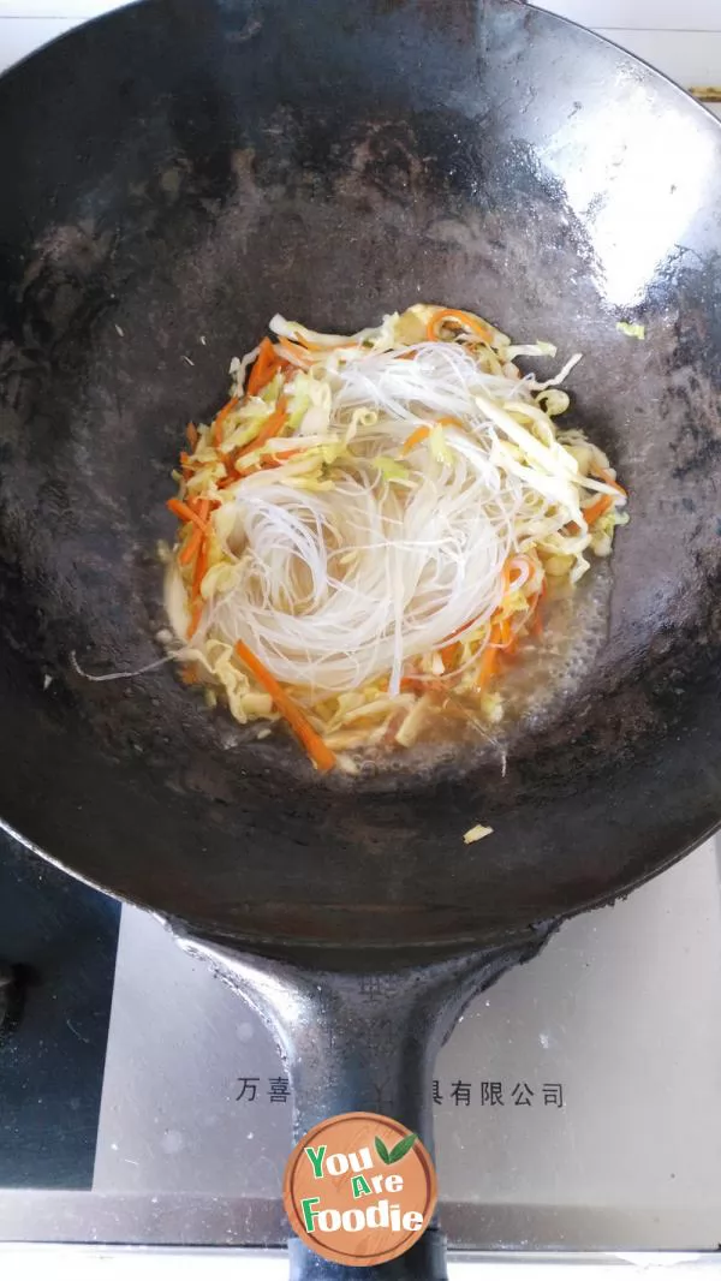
### Hey, how wide's the shredded carrot seen at (289,710)? Reply in plain English.
About 0.7 cm across.

### Along its longest axis, how long is the shredded carrot seen at (289,710)? Reply in plain English.
Roughly 6.2 cm.

### How far into the scene is the shredded carrot seen at (289,710), counting from the camera? Reply in plain English.
48.1 cm from the camera.

